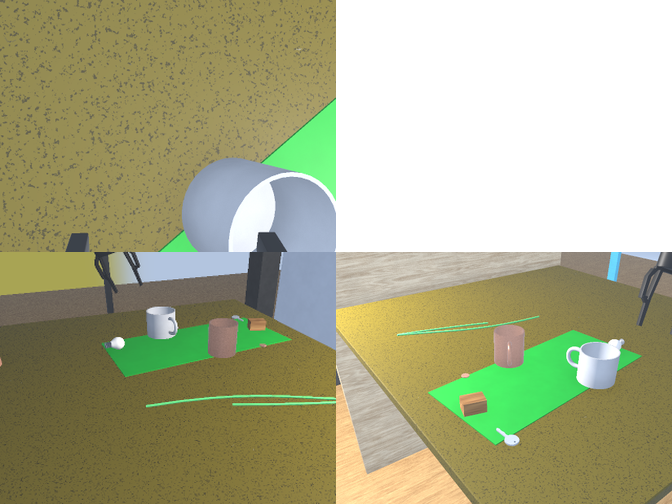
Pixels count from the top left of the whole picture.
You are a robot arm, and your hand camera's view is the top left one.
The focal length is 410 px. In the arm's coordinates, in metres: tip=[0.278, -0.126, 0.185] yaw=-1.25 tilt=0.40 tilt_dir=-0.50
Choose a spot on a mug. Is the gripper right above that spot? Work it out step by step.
Mug: at (267, 210)
Going straight down, the gripper lands at: (107, 185)
Error right in the picture ≈ 0.139 m
Error up in the picture ≈ -0.030 m
Picture right, in the arm's axes = (cos(yaw), sin(yaw)) = (cos(-1.25), sin(-1.25)) = (0.315, -0.949)
Picture up, in the arm's axes = (-sin(yaw), cos(yaw)) = (0.949, 0.315)
Move = error right * picture right + error up * picture up = 0.139 * (0.315, -0.949) + (-0.030) * (0.949, 0.315) = (0.015, -0.141) m
New position = tip + move = (0.278, -0.126) + (0.015, -0.141) = (0.293, -0.267) m
Length of the move = sqrt(0.015^2 + (-0.141)^2) = 0.142 m
Lined up (within 0.02 m)? 0.142 >= 0.02, so no
